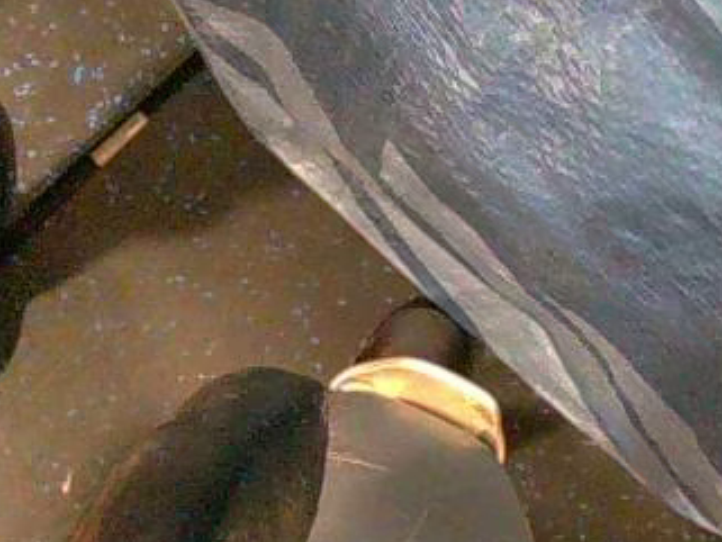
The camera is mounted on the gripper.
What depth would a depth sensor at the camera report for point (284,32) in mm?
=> 218
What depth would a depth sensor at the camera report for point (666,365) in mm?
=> 164
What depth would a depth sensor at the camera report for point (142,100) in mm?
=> 604
